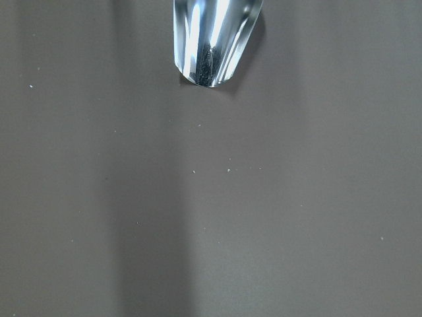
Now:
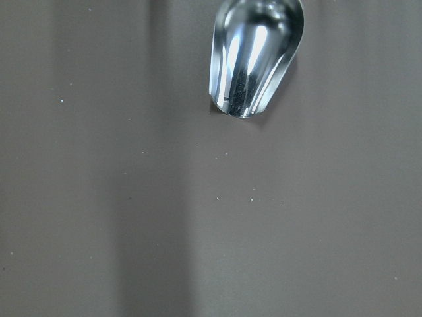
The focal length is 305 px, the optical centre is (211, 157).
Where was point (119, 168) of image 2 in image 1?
[93, 150]
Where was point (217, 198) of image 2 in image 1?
[194, 171]
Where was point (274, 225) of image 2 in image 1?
[253, 194]
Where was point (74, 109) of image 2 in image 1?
[44, 94]
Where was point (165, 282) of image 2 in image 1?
[148, 260]
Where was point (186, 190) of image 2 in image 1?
[162, 166]
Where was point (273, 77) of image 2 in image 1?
[238, 42]
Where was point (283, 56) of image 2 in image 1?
[247, 19]
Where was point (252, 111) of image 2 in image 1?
[220, 79]
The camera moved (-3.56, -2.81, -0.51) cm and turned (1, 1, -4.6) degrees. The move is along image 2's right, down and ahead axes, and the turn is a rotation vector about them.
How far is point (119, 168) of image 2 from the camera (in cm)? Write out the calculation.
Match in image 1: (93, 150)
Lens distortion: small
Without the rotation = (93, 150) rotated by (-1, -1, 4.6) degrees = (88, 146)
Disparity in x = 88 - 119 = -31 px
Pixels from centre = 88 - 211 = -123 px
Depth = (focal length × move right - pixels from centre × move ahead) / disparity = (305 × (-3.56) - (-123) × (-0.51)) / (-31) = (-1085.8 - 62.73) / (-31) = -1148.53 / (-31) = 37.0 cm
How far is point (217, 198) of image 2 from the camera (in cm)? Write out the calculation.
Match in image 1: (194, 171)
Lens distortion: small
Without the rotation = (194, 171) rotated by (-1, -1, 4.6) degrees = (187, 175)
Disparity in x = 187 - 217 = -30 px
Pixels from centre = 187 - 211 = -24 px
Depth = (focal length × move right - pixels from centre × move ahead) / disparity = (305 × (-3.56) - (-24) × (-0.51)) / (-30) = (-1085.8 - 12.24) / (-30) = -1098.04 / (-30) = 36.6 cm
